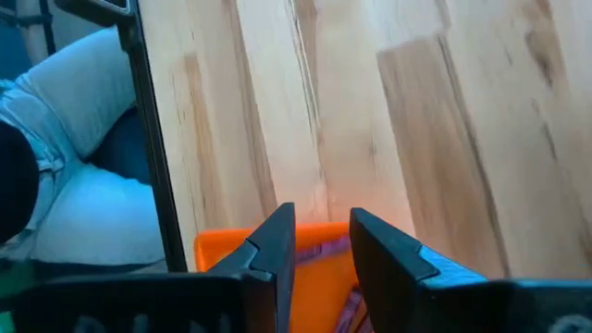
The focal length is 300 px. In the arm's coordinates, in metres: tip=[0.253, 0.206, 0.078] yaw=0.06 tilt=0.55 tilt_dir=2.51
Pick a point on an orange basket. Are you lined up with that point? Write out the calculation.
Orange basket: pixel (326, 278)
Going straight down, the gripper lands at: (378, 193)
Error right in the picture ≈ -0.034 m
Error up in the picture ≈ -0.058 m
Picture right, in the arm's axes = (cos(yaw), sin(yaw)) = (cos(0.06), sin(0.06)) = (0.998, 0.060)
Picture up, in the arm's axes = (-sin(yaw), cos(yaw)) = (-0.060, 0.998)
Move = error right × picture right + error up × picture up = -0.034 × (0.998, 0.060) + (-0.058) × (-0.060, 0.998) = (-0.030, -0.060) m
New position = tip + move = (0.253, 0.206) + (-0.030, -0.060) = (0.223, 0.146) m
Distance to move = √((-0.030)² + (-0.060)²) = 0.067 m
Lined up (within 0.02 m)? 0.067 ≥ 0.02, so no
